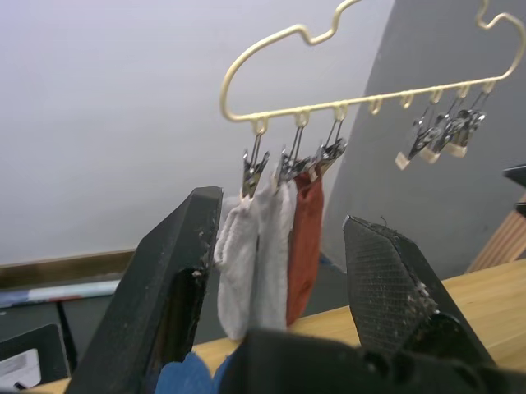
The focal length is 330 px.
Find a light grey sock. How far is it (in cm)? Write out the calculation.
Location: (276, 213)
Edges: (257, 253), (287, 254)
Span in the image = √((287 - 257)² + (254 - 253)²) = 30 px
True span ≈ 2.7 cm
Depth = focal length · true span / span in the image = 330 · 2.7 / 30 = 29.7 cm
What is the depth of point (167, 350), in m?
0.067
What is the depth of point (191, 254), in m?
0.067
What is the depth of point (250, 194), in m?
0.251
